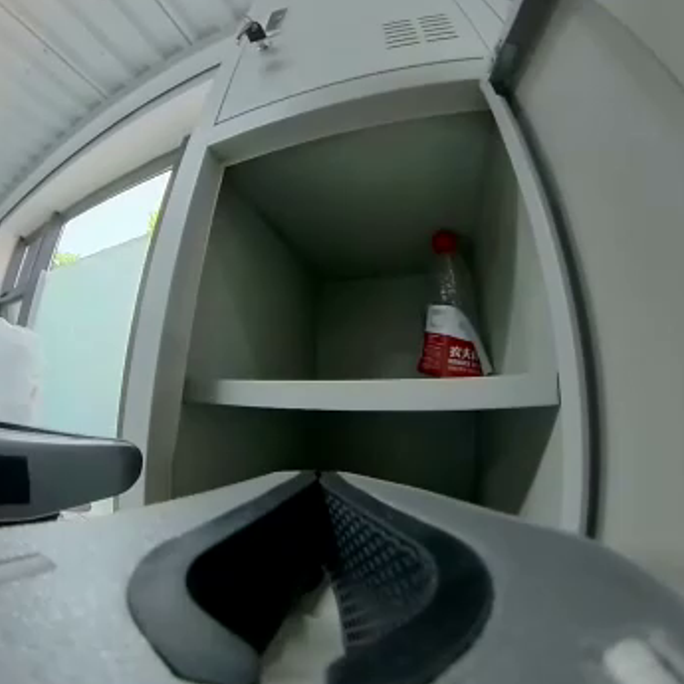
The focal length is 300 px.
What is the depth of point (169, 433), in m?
0.20
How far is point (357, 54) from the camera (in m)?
0.22
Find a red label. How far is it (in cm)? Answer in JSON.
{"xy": [445, 355], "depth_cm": 34.7}
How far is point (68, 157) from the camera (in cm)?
153.7
